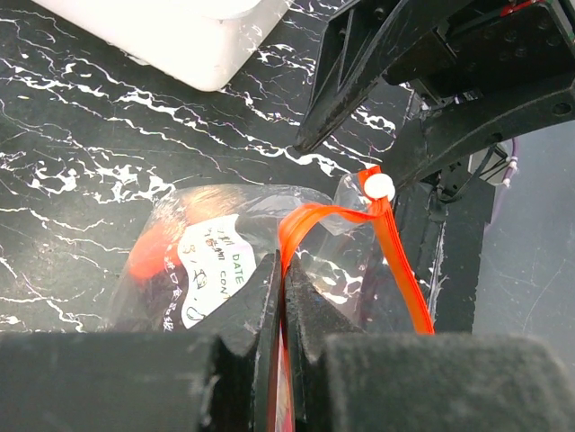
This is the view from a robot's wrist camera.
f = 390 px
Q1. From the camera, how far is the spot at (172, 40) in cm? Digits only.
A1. 40.0

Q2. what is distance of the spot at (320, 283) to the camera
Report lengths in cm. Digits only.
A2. 40.1

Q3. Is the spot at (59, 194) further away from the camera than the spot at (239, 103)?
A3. no

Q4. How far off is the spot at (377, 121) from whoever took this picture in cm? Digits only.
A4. 52.2

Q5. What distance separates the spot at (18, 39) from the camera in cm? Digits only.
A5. 43.8

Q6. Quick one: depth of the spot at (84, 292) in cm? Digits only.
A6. 34.2

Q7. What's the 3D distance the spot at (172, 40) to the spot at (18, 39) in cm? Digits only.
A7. 19.3

